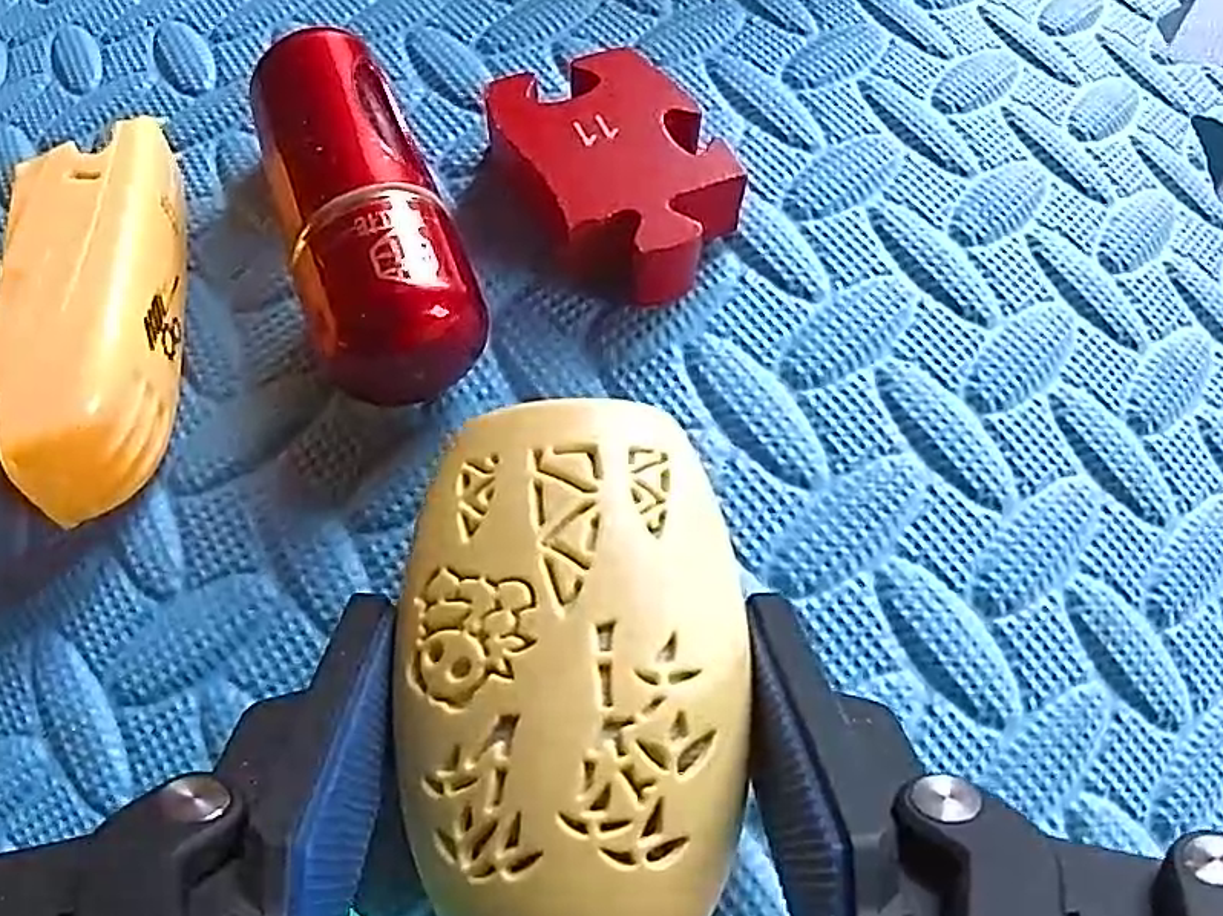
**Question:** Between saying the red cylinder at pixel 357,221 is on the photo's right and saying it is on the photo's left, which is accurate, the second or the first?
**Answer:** the second

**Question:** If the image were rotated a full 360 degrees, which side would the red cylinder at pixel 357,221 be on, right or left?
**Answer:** left

